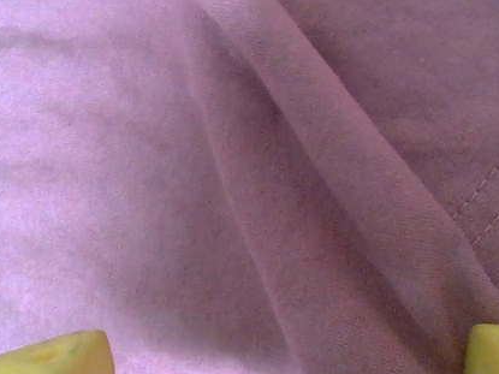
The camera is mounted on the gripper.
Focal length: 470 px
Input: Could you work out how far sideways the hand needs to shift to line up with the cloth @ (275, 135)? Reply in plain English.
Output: Roughly 0.1 in to the left.
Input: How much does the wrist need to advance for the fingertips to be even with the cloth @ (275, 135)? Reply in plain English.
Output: Roughly 1.2 in.
